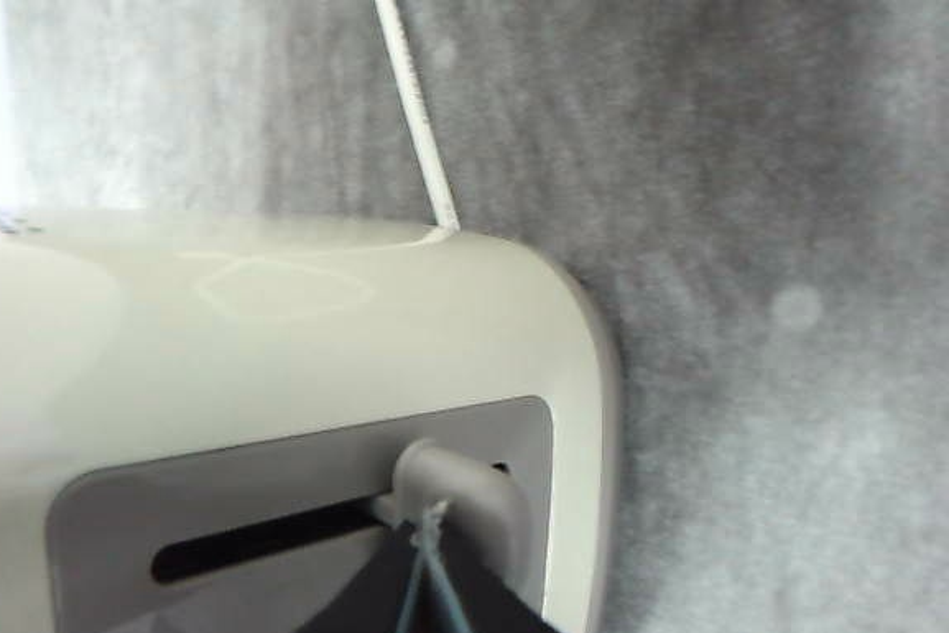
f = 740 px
Work out where to send the fingers, relative to themselves, to reach the button at (454, 485). [centimeters] Format: JSON Positive means left and up and forward. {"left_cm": -0.2, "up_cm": 0.7, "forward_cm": 1.6}
